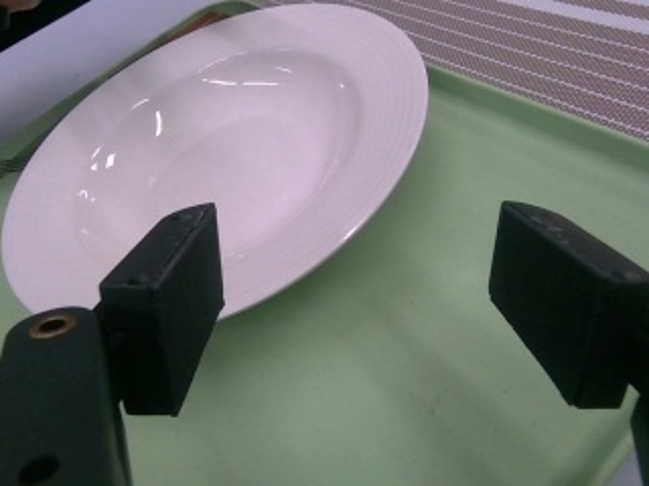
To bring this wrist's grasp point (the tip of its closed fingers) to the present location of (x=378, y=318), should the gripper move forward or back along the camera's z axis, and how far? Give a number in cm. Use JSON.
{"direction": "forward", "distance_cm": 5.5}

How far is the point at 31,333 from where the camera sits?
6.9 centimetres

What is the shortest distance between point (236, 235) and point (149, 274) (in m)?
0.138

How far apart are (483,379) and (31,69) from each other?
1.541 feet

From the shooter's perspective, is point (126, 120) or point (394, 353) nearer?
point (394, 353)

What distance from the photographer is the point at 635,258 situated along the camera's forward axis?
0.153 metres

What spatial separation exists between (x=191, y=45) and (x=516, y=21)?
0.640ft

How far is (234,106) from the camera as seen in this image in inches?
10.50

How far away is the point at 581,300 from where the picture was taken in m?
0.074

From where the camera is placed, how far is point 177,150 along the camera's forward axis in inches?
10.43

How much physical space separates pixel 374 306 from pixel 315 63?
0.459 ft

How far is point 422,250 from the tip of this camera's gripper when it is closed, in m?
0.074

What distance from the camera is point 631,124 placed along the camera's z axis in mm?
191

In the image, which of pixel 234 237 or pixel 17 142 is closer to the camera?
pixel 234 237

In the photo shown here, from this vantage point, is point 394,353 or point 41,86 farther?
point 41,86

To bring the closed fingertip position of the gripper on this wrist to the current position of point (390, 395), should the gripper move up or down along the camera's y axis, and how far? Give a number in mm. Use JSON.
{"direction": "down", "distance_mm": 46}

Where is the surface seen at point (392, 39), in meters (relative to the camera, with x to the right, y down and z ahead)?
(0.032, -0.097, 0.209)

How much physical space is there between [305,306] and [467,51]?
0.178 meters

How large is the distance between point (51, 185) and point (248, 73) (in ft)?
0.408

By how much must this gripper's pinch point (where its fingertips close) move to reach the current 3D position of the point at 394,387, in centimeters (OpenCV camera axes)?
(1.5, 4.3, 3.8)

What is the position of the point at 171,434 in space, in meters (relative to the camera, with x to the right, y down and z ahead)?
(-0.057, 0.071, 0.163)

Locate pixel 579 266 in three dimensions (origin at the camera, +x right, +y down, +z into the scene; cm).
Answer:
(4.3, 0.4, 7.4)

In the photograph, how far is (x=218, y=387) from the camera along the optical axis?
16.9cm

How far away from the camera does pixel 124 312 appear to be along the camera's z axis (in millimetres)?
73

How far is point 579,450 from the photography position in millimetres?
125

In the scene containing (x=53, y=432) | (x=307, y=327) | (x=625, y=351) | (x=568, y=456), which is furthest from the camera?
(x=307, y=327)

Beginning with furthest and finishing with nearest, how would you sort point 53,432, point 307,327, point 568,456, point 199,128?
point 199,128
point 307,327
point 568,456
point 53,432
